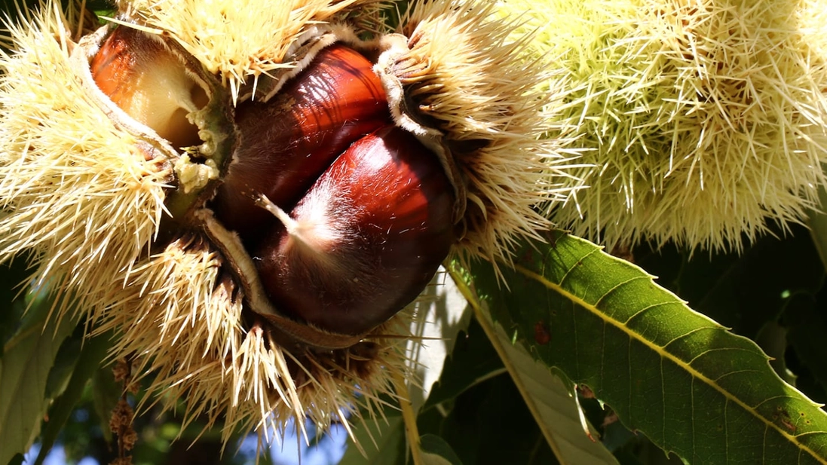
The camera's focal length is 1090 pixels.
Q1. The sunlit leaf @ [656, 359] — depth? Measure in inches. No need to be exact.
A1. Around 7 in.

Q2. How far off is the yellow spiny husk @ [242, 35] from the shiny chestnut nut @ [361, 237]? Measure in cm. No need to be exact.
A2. Around 3 cm.

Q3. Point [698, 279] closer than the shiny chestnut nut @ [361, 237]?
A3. No.

